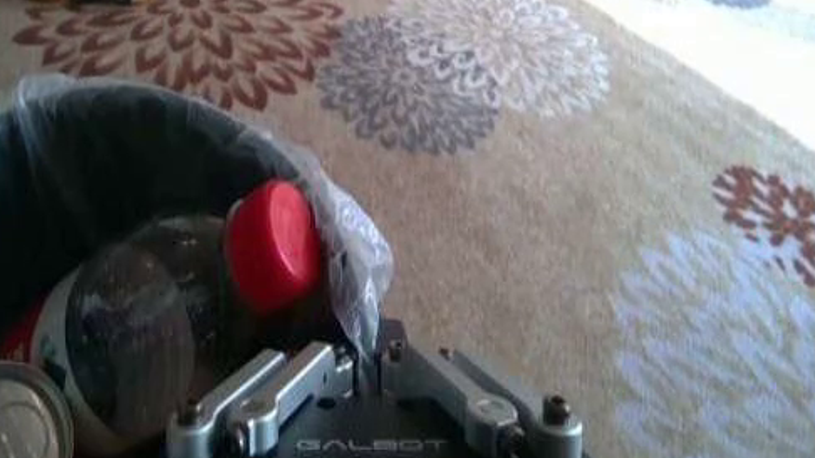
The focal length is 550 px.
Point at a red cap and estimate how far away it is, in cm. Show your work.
Location: (274, 244)
Endpoints: (226, 258), (319, 235)
Apparent size = √((319 - 226)² + (258 - 235)²) = 96 px
Physical size ≈ 3.0 cm
Distance from the camera = focal length × physical size / apparent size = 550 × 3.0 / 96 = 17.2 cm
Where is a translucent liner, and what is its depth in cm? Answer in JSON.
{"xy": [36, 106], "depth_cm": 21.7}
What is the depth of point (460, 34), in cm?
105.2
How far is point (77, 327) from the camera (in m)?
0.185
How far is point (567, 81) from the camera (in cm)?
99.0
